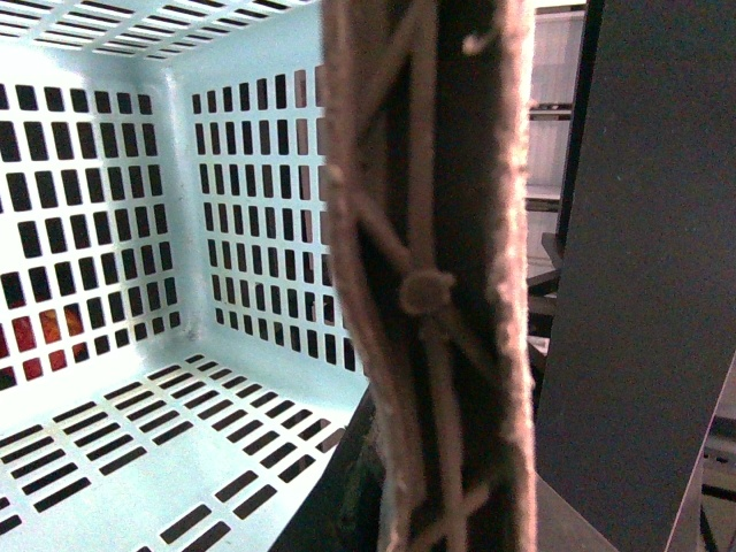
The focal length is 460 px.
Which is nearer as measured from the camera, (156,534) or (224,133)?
(156,534)

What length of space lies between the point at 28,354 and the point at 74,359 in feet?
0.086

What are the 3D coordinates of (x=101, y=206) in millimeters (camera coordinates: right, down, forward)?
(-169, -48, 290)

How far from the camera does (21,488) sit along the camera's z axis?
0.775ft

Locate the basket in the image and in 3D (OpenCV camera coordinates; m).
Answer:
[105,450], at (-0.151, 0.097, 0.262)

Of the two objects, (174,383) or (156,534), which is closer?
(156,534)

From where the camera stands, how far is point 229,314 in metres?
0.348

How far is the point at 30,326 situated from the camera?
0.270 m

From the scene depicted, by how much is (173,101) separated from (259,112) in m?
0.071

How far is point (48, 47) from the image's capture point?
0.822 feet

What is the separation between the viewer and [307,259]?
11.51 inches

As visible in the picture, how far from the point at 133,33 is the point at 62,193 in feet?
0.337

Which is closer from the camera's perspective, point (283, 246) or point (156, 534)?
point (156, 534)

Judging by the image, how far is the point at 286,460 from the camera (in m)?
0.260

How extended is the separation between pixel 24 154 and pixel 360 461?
11.00 inches

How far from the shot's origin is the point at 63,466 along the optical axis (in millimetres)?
250

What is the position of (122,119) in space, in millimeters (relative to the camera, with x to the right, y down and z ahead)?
(-156, -104, 289)

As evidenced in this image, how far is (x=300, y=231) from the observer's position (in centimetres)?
28.9
